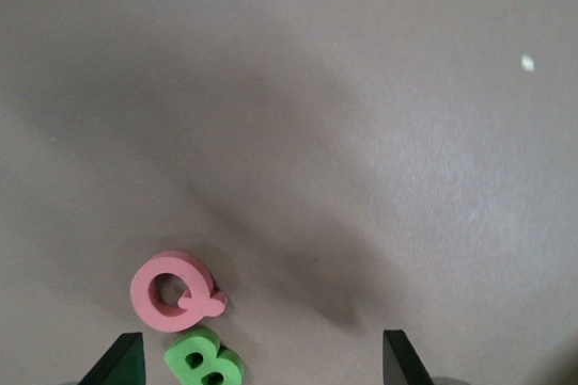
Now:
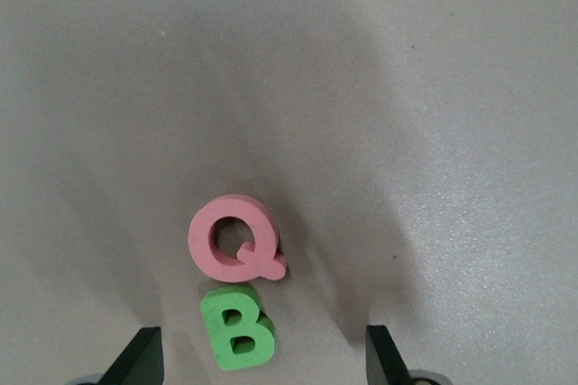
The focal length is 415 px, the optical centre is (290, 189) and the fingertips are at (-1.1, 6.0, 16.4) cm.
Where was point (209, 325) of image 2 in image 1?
[179, 373]
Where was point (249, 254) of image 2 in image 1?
[188, 300]
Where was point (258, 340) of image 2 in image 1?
[224, 373]
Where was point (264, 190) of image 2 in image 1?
[187, 241]
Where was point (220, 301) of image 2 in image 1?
[180, 349]
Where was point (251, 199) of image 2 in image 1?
[175, 253]
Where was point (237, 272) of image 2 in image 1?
[184, 319]
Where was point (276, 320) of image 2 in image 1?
[237, 348]
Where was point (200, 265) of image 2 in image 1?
[151, 324]
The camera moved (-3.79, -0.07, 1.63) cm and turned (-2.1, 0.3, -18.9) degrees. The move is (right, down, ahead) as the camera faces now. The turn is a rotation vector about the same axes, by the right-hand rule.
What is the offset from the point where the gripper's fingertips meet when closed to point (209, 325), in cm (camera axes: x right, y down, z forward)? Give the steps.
In image 1: (179, 373)
Lens distortion: small
Without the rotation = (179, 373) rotated by (2.1, -0.3, 18.9) degrees = (128, 310)
Parallax in x = 128 - 209 = -81 px
Pixels from centre = 128 - 290 = -162 px
Depth = (focal length · move right - pixels from centre · move ahead) / parallax = (415 · (-3.79) - (-162) · 1.63) / (-81) = (-1572.85 - (-264.06)) / (-81) = -1308.79 / (-81) = 16.2 cm
Right of the camera = (x - centre x) · depth / focal length = (209 - 290) · 16.2 / 415 = -3.2 cm
Down from the camera = (y - centre y) · depth / focal length = (325 - 189) · 16.2 / 415 = 5.3 cm
From the fingertips = (right, down, depth) - fingertips = (-3.2, 5.3, 16.2) - (-1.1, 6.0, 16.4) = (-2.1, -0.7, -0.2) cm
Between the fingers? maybe
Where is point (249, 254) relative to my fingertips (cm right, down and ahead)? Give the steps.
In image 1: (188, 300)
Lens distortion: small
Without the rotation = (188, 300) rotated by (2.1, -0.3, 18.9) degrees = (159, 245)
Parallax in x = 159 - 249 = -90 px
Pixels from centre = 159 - 290 = -131 px
Depth = (focal length · move right - pixels from centre · move ahead) / parallax = (415 · (-3.79) - (-131) · 1.63) / (-90) = (-1572.85 - (-213.53)) / (-90) = -1359.32 / (-90) = 15.1 cm
Right of the camera = (x - centre x) · depth / focal length = (249 - 290) · 15.1 / 415 = -1.5 cm
Down from the camera = (y - centre y) · depth / focal length = (254 - 189) · 15.1 / 415 = 2.4 cm
From the fingertips = (right, down, depth) - fingertips = (-1.5, 2.4, 15.1) - (-1.1, 6.0, 16.4) = (-0.4, -3.6, -1.3) cm
Between the fingers? no
